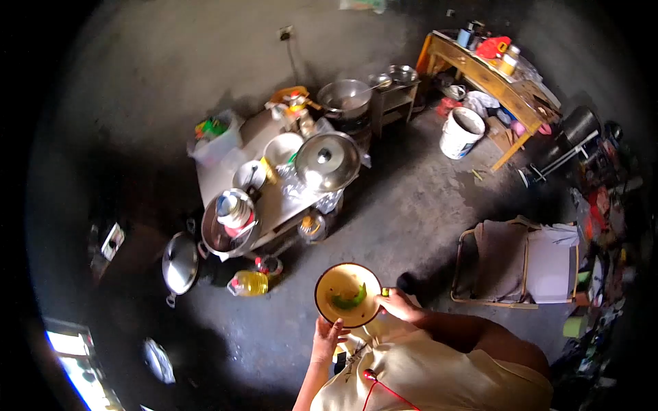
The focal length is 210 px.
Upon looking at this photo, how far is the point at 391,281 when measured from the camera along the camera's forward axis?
131.6cm

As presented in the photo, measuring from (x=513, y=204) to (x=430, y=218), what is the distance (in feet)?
3.194

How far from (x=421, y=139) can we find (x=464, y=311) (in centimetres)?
143.3

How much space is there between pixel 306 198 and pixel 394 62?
1558 mm

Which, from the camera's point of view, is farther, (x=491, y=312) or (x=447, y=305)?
(x=447, y=305)

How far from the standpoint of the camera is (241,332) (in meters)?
1.228

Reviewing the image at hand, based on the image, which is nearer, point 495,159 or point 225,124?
point 225,124

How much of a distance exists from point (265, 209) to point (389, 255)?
0.864 metres

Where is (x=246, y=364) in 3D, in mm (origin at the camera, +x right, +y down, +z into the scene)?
(-774, 1207, 1179)

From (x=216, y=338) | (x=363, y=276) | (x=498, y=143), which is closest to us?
(x=363, y=276)

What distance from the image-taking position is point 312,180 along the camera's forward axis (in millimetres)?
951

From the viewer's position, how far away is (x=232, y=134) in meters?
1.009

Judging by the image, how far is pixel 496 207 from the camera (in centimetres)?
152.2

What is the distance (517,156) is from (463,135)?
924 mm

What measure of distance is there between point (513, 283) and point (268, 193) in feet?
5.102

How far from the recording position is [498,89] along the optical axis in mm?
1061

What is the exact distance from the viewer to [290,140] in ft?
3.324

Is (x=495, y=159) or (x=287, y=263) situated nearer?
(x=287, y=263)

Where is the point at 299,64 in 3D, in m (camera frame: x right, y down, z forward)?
(-0.289, -0.918, 1.069)

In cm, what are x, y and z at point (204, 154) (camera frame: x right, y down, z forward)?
(-81.7, -32.2, 98.5)

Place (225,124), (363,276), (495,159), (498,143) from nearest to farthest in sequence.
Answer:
(363,276) → (225,124) → (498,143) → (495,159)

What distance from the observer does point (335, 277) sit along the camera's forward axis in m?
0.578

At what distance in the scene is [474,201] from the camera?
1509mm
